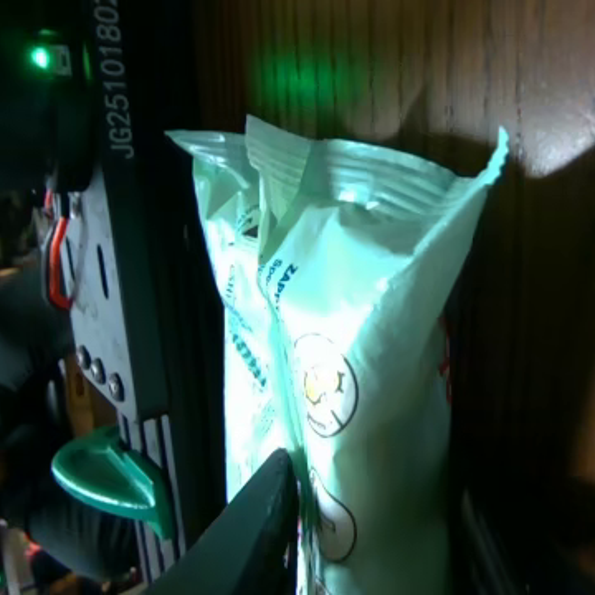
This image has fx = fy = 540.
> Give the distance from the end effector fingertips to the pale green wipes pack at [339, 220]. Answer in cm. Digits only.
4.9
